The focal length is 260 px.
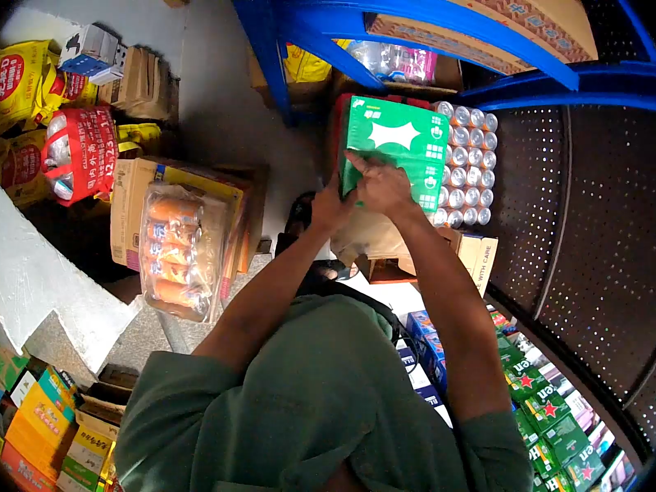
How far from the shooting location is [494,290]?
665mm

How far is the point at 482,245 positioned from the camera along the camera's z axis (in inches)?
23.96

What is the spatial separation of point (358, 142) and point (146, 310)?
2.944 ft

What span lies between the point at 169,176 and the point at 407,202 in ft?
1.814

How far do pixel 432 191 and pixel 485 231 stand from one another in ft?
0.988

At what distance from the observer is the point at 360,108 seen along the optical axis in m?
0.441

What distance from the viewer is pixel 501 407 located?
199 mm

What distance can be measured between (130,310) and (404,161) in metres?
0.917

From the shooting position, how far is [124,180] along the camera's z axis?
578 mm

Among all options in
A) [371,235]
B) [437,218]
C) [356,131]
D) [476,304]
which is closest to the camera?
[476,304]

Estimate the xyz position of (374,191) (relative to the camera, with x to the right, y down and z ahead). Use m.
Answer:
(0.076, -0.090, 0.408)

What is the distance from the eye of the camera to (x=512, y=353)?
1067mm

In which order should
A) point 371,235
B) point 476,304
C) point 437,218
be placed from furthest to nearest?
point 437,218, point 371,235, point 476,304

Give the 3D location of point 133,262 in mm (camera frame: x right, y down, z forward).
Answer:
(-665, 57, 682)

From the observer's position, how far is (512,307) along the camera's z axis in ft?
1.898

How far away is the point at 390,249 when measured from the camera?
580 millimetres

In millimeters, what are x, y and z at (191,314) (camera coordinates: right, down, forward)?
(-383, 194, 627)

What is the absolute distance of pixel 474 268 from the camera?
618 millimetres

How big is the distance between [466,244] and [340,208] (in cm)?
36.8

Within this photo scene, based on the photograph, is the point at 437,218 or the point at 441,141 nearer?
the point at 441,141

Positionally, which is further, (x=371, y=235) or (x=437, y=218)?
(x=437, y=218)

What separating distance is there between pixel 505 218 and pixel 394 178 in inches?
18.15
